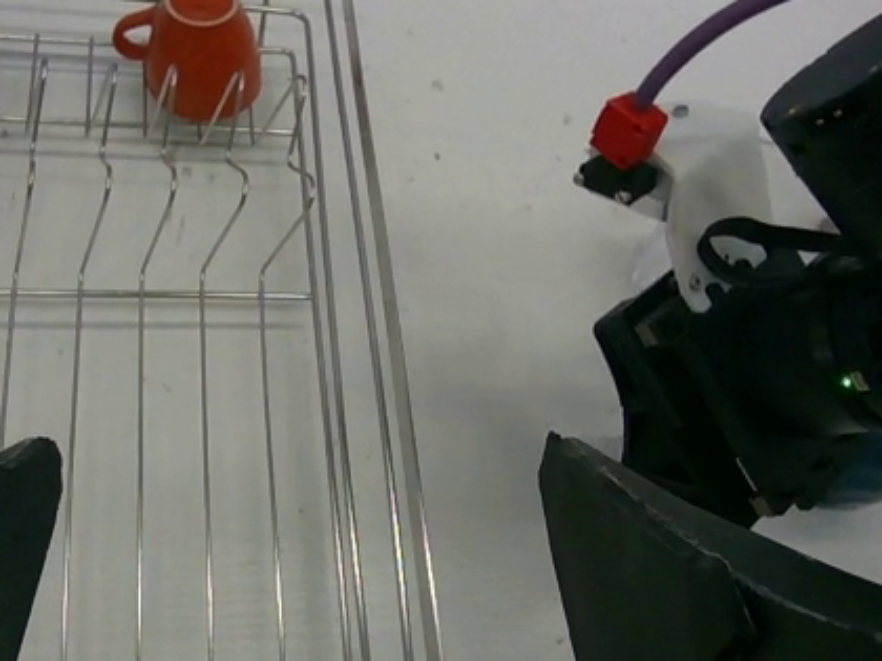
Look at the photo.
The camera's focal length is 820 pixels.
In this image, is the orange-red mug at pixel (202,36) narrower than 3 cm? No.
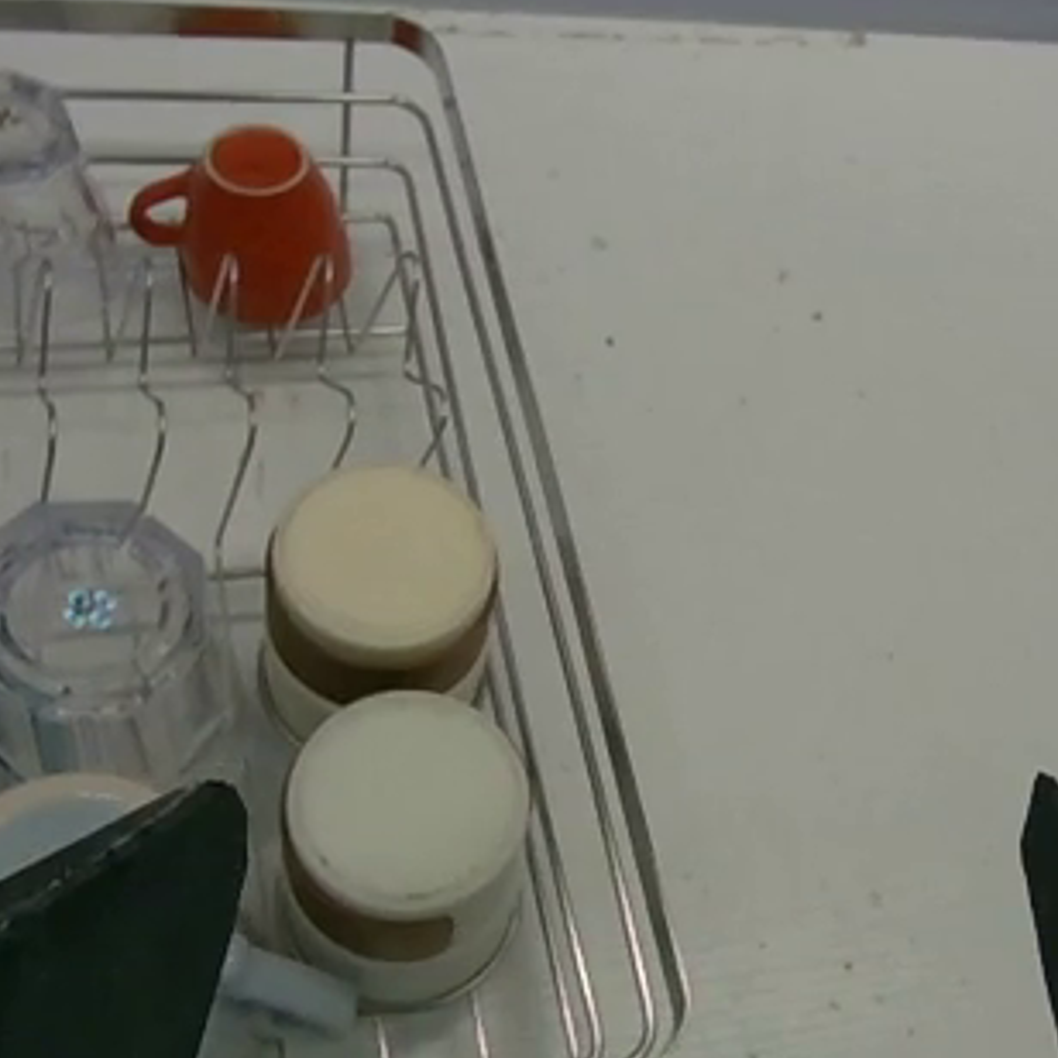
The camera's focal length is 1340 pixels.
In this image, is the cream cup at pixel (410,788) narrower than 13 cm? Yes.
